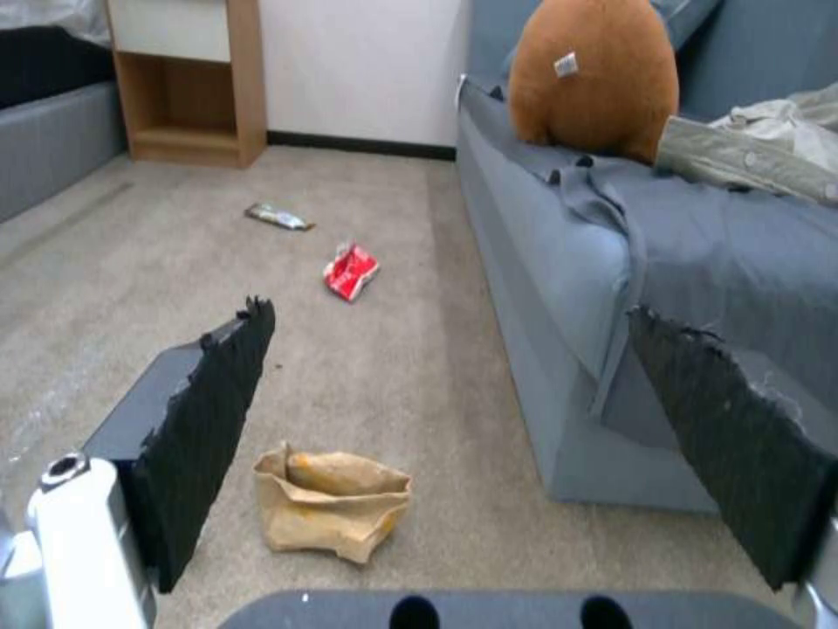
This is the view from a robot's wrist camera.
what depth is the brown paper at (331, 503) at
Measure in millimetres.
~515 mm.
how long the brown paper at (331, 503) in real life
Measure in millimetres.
~178 mm.
